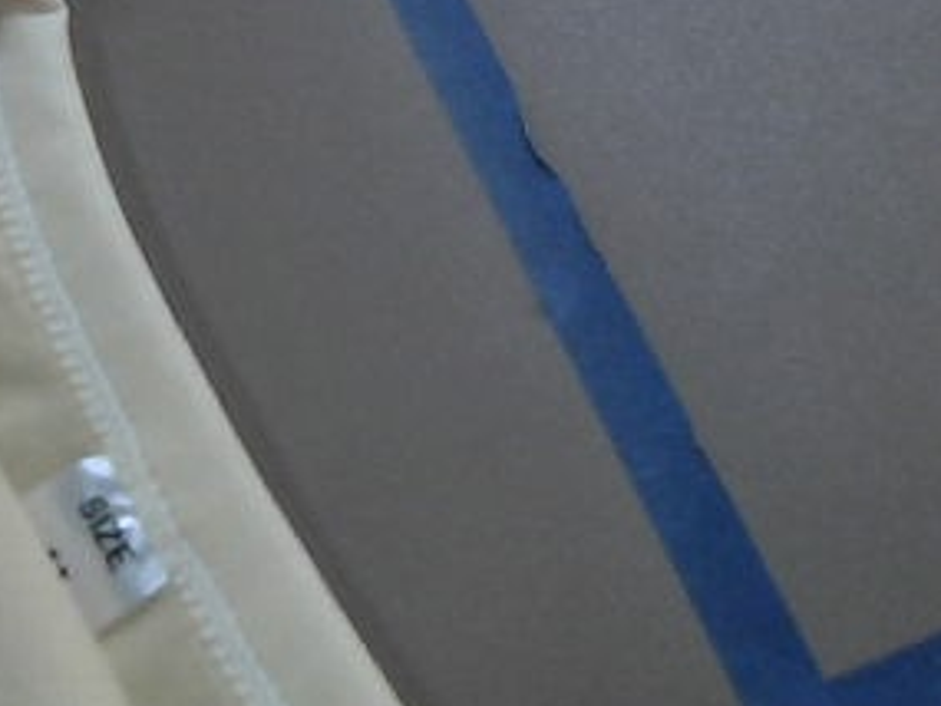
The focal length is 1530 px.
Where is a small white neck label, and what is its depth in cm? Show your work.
Position in the image: (97, 545)
Edges: (59, 475), (134, 607)
Apparent size = √((134 - 59)² + (607 - 475)²) = 152 px
Real size ≈ 2.0 cm
Depth = focal length · real size / apparent size = 1530 · 2.0 / 152 = 20.1 cm
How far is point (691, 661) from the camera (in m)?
0.177
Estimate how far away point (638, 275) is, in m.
0.197
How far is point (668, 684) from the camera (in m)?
0.176
